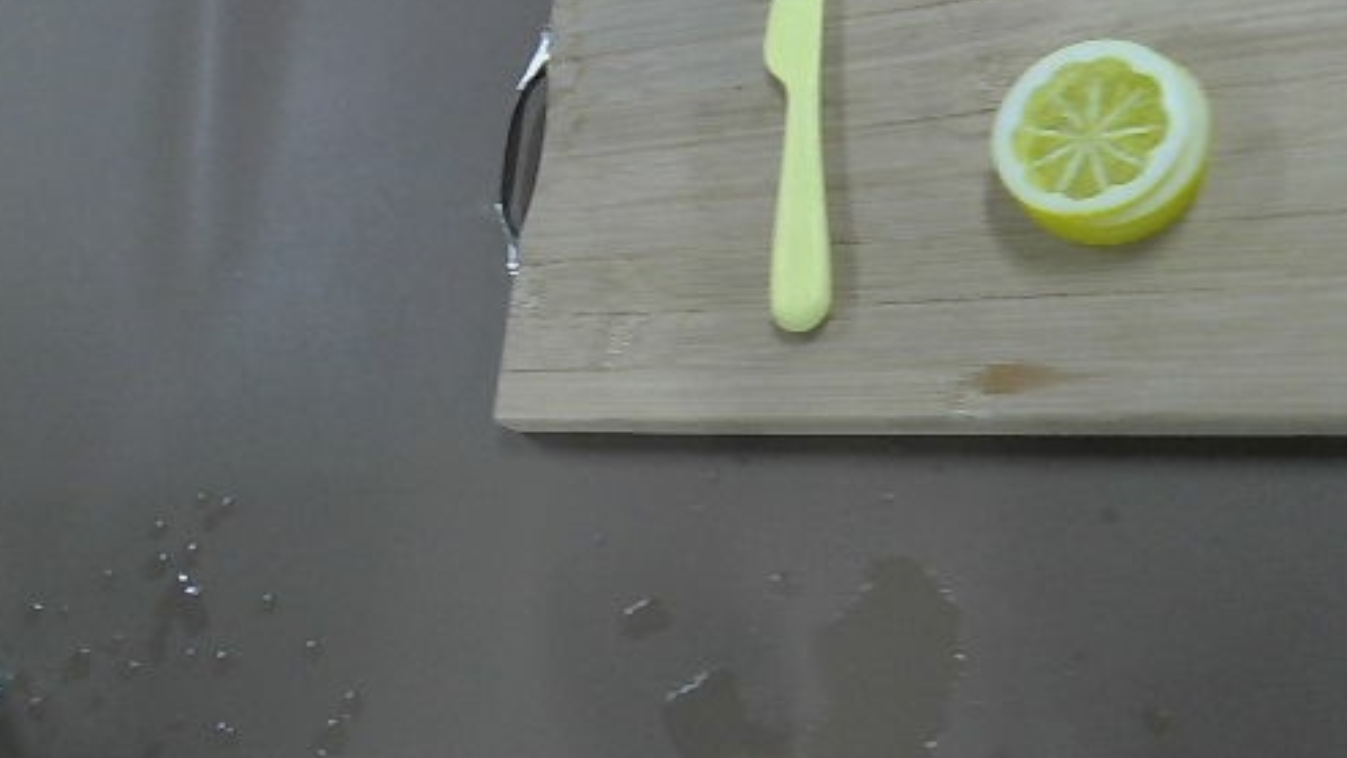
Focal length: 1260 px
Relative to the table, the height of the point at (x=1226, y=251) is 1.6cm.
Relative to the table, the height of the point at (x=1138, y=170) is 3.6cm.
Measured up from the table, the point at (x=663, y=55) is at 1.6cm.
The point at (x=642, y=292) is 1.7cm above the table.
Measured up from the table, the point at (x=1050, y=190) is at 3.6cm.
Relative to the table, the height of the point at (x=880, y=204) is 1.7cm.
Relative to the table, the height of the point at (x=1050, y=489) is 0.0cm.
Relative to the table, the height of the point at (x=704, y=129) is 1.7cm.
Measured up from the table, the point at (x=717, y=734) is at 0.0cm.
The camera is 40.5cm above the table.
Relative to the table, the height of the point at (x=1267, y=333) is 1.6cm.
